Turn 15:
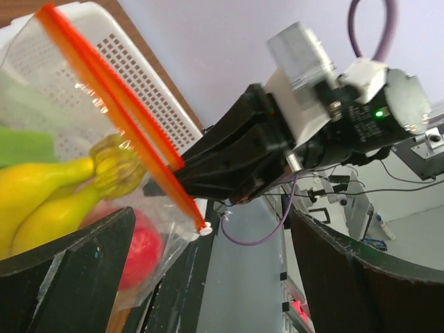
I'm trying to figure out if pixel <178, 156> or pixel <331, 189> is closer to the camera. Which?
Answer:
Pixel <178, 156>, it seems.
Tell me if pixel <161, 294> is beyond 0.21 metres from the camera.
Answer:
Yes
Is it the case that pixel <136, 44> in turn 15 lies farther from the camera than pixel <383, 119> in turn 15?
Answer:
Yes
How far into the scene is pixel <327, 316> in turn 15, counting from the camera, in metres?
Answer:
The depth is 0.091 metres.
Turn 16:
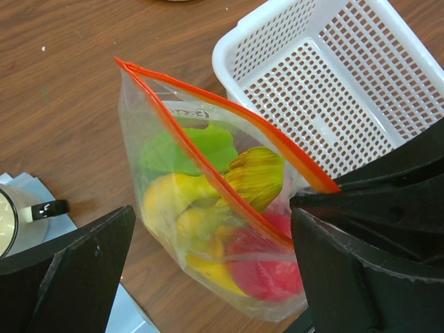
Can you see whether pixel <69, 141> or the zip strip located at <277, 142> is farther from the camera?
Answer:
That would be pixel <69, 141>.
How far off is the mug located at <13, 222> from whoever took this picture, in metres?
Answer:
Estimated at 0.237 metres.
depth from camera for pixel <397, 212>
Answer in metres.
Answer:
The depth is 0.122 metres.
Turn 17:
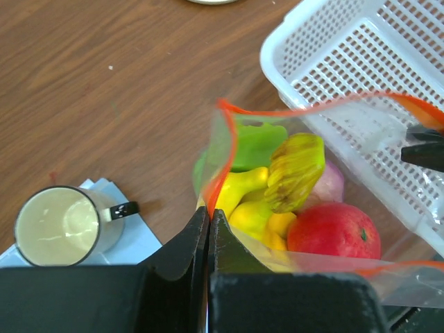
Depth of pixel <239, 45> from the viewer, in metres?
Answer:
0.403 metres.
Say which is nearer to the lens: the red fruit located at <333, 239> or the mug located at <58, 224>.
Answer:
The red fruit is closer to the camera.
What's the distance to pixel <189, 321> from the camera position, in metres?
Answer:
Looks like 0.064 metres.
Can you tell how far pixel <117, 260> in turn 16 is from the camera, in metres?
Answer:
Looks like 0.124 metres.
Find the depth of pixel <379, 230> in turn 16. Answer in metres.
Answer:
Roughly 0.150 metres.
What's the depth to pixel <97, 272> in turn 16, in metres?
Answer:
Approximately 0.104 metres.
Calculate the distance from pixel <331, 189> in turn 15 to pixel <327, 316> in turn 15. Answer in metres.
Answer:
I'd say 0.981 metres.
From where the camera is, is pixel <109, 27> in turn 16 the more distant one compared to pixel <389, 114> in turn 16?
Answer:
No
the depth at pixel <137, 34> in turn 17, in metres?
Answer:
It's roughly 0.402 metres from the lens.
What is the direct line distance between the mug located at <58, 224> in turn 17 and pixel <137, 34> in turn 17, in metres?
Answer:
approx 0.291 metres
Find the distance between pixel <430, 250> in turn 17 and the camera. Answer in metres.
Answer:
Looks like 0.372 metres.
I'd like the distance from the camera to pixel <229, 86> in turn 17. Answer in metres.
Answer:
About 0.395 metres from the camera.
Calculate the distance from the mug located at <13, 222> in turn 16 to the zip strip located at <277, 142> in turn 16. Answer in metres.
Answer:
Approximately 0.243 metres.
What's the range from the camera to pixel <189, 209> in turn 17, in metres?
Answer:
I'd estimate 0.371 metres.
